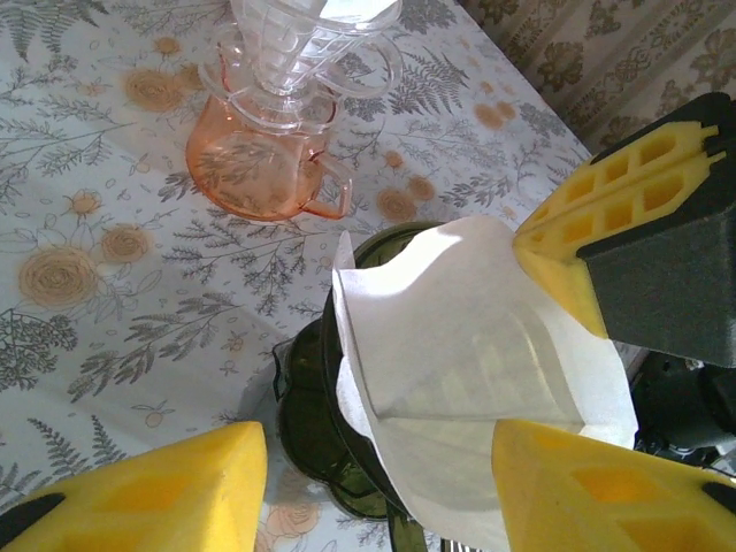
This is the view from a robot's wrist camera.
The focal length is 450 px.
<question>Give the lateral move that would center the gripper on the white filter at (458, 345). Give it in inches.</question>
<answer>My estimate is 1.0 in to the right.</answer>
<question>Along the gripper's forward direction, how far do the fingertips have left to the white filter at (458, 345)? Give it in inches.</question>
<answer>About 1.9 in.</answer>
